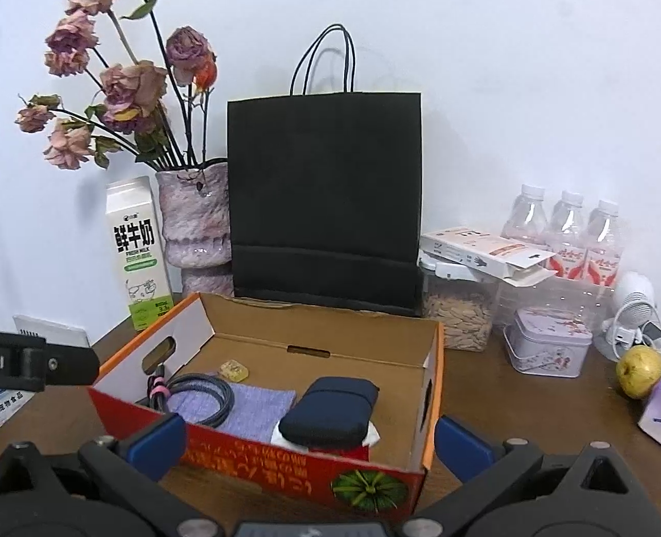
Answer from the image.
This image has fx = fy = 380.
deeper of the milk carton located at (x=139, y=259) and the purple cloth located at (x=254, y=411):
the milk carton
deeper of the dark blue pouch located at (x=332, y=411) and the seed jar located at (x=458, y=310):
the seed jar
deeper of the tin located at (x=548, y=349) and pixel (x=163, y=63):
pixel (x=163, y=63)
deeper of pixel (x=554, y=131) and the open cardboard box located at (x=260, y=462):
pixel (x=554, y=131)
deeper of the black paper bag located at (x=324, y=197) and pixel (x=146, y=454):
the black paper bag located at (x=324, y=197)
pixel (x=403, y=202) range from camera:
0.431 m
